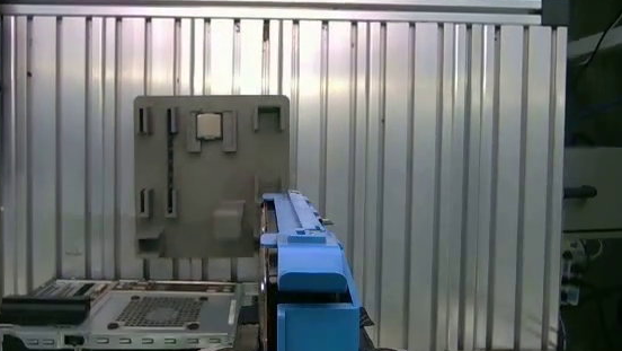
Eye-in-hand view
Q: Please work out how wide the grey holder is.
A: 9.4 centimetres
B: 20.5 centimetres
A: B
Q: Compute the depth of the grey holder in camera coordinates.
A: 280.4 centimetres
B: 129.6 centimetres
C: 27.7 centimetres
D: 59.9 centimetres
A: D
